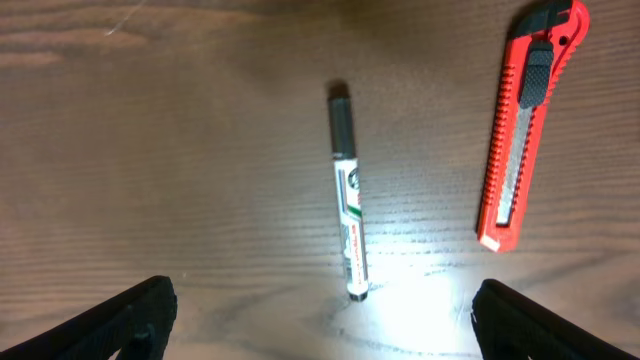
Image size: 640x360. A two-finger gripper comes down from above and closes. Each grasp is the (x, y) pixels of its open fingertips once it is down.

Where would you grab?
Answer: [[322, 205], [378, 201]]

